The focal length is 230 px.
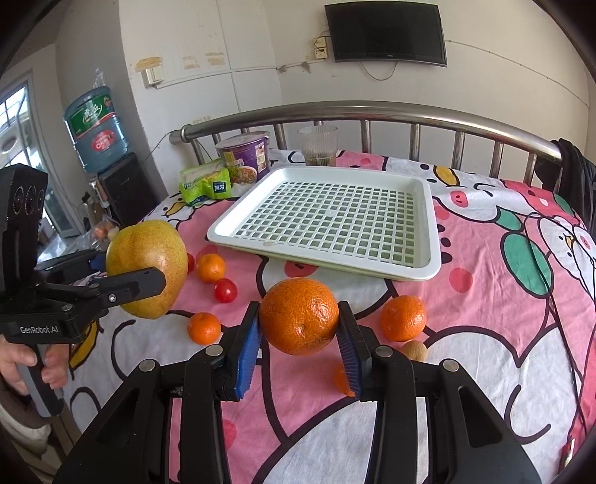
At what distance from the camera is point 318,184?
1.443 ft

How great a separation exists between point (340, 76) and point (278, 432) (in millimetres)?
1778

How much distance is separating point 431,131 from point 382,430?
66.48 inches

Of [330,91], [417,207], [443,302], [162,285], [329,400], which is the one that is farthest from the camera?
[330,91]

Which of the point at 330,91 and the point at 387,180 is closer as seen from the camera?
the point at 387,180

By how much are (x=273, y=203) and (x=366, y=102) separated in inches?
16.17

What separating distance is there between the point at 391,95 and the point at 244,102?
0.973 m

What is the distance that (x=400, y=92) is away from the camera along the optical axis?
3.760 feet

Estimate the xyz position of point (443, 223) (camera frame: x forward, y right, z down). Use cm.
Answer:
(31.5, 23.9, -4.1)

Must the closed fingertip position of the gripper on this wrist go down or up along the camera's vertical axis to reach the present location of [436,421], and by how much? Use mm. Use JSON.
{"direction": "down", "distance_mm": 19}

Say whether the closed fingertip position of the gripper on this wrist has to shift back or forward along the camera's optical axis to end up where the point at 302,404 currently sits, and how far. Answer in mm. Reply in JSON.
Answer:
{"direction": "forward", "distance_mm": 37}

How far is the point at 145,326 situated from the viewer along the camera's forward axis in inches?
9.55

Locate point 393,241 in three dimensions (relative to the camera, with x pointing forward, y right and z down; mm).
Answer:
(285, 129, -9)

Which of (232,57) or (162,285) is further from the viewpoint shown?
(232,57)

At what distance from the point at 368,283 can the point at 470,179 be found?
42.6cm

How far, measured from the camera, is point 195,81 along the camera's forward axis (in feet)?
2.760

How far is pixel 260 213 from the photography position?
38.5cm

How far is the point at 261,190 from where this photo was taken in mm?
423

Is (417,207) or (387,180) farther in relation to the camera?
(387,180)

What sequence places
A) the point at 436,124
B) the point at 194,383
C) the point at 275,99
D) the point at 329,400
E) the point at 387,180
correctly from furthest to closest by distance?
the point at 275,99, the point at 436,124, the point at 387,180, the point at 329,400, the point at 194,383

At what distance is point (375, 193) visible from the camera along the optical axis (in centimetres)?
38.9

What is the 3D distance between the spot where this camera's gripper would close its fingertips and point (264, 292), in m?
0.146

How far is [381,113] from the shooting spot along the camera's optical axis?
503 millimetres

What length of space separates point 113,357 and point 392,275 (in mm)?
362

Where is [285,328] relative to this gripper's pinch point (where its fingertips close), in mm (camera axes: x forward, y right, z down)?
(-34, -6, -2)

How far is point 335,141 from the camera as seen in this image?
17.09 inches

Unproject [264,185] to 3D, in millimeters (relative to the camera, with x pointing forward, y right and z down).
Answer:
(431, -62, -122)
